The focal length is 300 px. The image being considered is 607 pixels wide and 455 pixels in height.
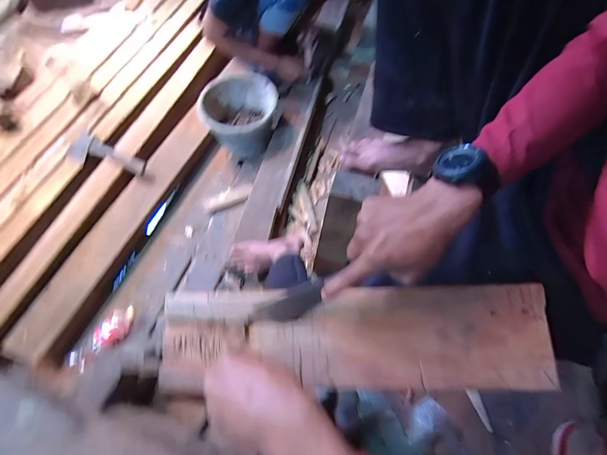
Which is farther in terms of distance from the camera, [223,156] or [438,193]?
[223,156]

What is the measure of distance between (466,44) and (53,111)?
1.329 m

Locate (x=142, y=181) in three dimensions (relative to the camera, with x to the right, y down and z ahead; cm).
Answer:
(-56.4, -16.1, 104.6)

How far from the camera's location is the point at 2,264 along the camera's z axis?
0.862 metres

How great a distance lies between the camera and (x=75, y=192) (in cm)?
98.4

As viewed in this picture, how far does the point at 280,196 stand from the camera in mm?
1062

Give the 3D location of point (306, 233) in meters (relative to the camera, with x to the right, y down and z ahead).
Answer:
(0.011, 0.022, 1.065)

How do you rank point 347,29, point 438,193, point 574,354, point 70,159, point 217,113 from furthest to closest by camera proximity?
point 347,29, point 217,113, point 70,159, point 574,354, point 438,193

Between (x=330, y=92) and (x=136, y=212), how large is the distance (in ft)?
3.163

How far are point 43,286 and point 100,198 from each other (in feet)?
1.032

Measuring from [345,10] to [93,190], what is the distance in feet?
4.858

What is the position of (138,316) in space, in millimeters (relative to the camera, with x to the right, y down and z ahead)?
(-496, 269, 900)

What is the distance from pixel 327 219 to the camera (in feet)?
2.224

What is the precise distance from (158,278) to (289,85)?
3.197 feet

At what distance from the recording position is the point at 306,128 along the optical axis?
1.243 metres

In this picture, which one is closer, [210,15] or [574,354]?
[574,354]

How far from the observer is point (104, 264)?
2.988 ft

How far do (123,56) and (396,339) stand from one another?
1519 mm

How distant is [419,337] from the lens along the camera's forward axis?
0.362 metres

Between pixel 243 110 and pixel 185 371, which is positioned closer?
pixel 185 371

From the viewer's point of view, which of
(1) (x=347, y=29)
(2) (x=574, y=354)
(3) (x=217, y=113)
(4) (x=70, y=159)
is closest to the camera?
(2) (x=574, y=354)

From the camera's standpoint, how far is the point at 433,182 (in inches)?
12.17

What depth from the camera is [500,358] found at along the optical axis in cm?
34.4
